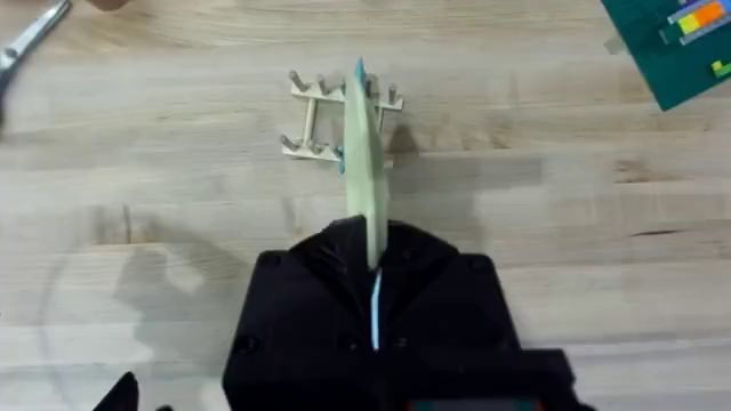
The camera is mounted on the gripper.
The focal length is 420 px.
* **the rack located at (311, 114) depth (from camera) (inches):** 18.7
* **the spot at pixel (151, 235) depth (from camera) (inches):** 19.2
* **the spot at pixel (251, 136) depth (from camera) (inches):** 19.2
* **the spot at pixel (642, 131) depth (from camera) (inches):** 18.6
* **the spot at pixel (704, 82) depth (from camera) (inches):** 18.5
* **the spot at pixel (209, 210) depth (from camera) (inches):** 19.1
